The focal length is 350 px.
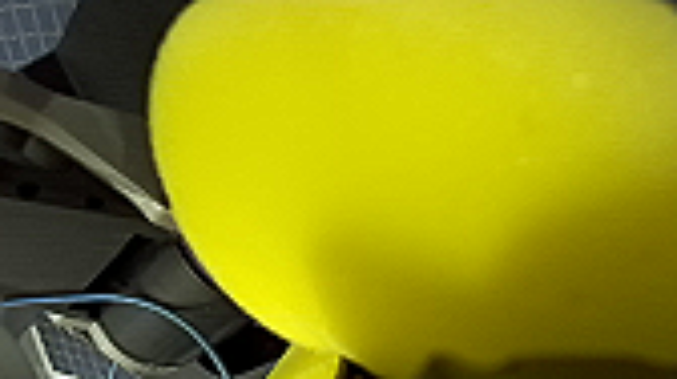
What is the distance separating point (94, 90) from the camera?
1.304ft

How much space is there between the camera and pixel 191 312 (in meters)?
0.247

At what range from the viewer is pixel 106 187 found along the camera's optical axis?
0.208 metres

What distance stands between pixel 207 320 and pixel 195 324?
0.033ft

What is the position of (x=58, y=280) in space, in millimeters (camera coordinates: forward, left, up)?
(246, 190, -62)

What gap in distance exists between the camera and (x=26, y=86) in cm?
20.4

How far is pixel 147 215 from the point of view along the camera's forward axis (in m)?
0.211

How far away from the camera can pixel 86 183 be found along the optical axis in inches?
8.01

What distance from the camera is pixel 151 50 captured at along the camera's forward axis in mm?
362

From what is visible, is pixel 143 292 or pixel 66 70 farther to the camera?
pixel 66 70

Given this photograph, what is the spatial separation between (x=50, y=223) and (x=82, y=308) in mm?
107

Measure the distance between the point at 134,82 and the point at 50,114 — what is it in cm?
19.7

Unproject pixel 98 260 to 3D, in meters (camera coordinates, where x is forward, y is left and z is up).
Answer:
(0.235, 0.154, -0.045)

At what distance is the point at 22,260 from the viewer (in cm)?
22.2

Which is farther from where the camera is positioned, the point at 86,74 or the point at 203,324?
the point at 86,74

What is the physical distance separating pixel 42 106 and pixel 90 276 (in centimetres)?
11.8

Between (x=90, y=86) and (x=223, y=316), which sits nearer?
(x=223, y=316)

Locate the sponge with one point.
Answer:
(425,171)
